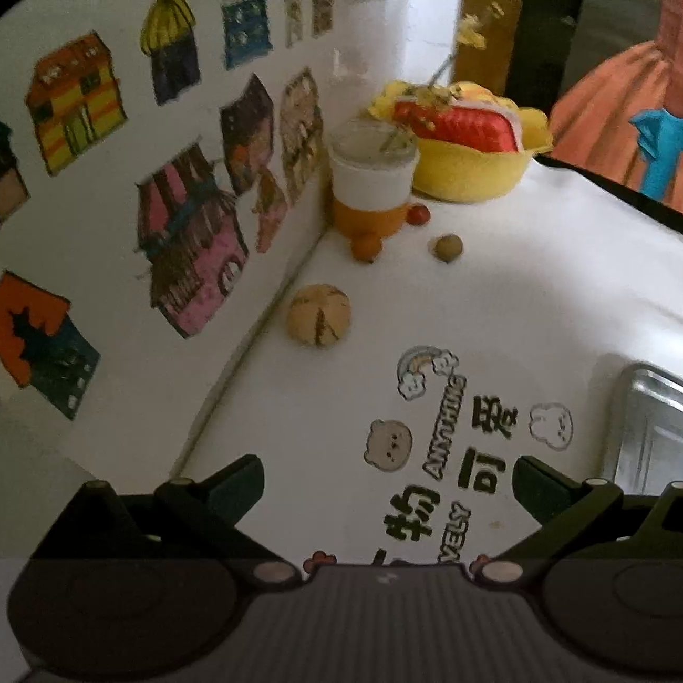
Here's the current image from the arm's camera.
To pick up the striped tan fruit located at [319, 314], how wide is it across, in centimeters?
5.0 cm
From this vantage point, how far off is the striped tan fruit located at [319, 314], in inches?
11.5 in
